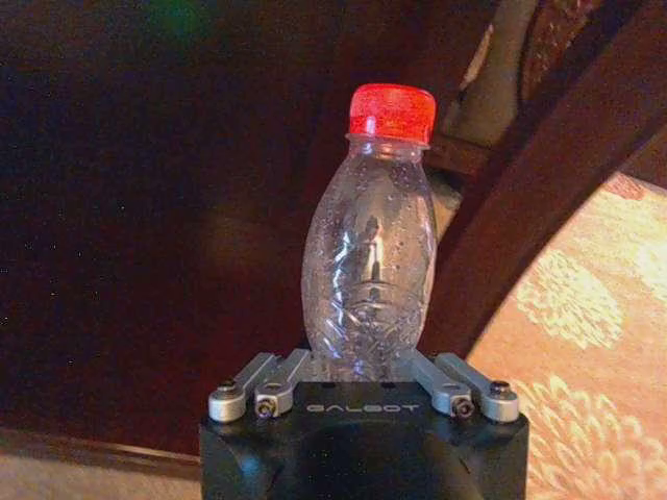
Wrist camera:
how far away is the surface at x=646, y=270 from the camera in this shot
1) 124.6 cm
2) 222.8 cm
1) 124.6 cm
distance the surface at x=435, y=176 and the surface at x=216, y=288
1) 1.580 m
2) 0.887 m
2) 0.887 m
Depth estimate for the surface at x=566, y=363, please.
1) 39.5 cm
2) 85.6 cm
2) 85.6 cm
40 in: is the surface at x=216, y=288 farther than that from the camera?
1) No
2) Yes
1) No
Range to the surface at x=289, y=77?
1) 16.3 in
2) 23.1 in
2) 23.1 in
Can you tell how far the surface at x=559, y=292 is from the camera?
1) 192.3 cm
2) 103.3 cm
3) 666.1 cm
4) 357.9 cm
2) 103.3 cm
